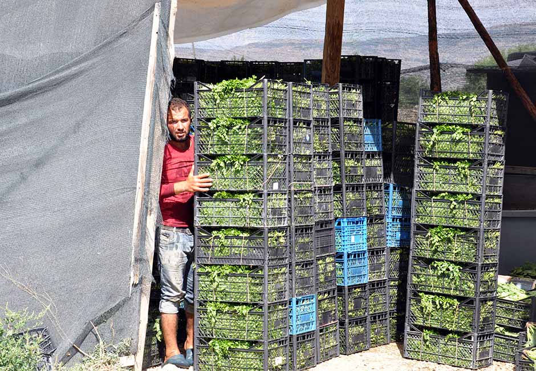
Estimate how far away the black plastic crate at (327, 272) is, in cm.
621.1
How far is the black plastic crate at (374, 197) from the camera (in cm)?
662.1
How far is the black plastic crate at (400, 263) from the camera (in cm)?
684.8
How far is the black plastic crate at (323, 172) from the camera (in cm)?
614.5
